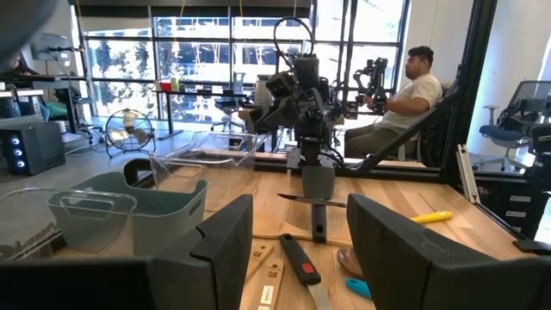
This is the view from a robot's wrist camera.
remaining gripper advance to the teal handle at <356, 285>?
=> ~7.0in.
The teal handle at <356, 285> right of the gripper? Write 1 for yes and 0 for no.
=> 1
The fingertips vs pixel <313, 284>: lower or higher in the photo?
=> Higher.
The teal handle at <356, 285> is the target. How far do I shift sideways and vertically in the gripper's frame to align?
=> 3.5in to the right; 8.4in down.
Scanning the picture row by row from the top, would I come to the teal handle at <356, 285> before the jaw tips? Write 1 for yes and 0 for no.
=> 0.
